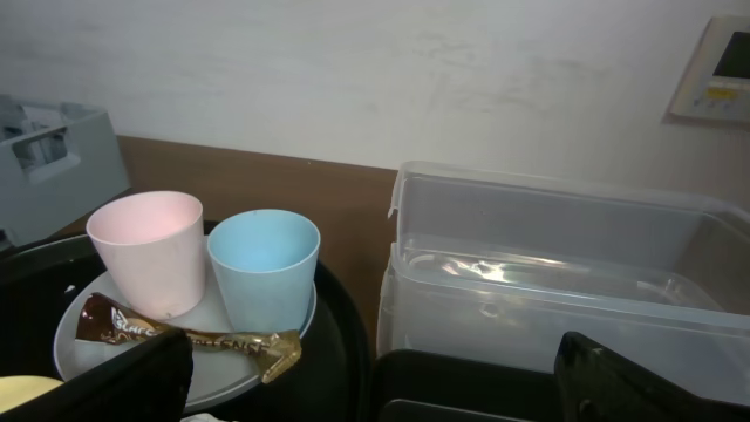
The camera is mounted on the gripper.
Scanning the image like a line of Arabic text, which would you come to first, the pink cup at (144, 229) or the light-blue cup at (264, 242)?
the light-blue cup
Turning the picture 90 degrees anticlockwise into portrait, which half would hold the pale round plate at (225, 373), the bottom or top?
bottom
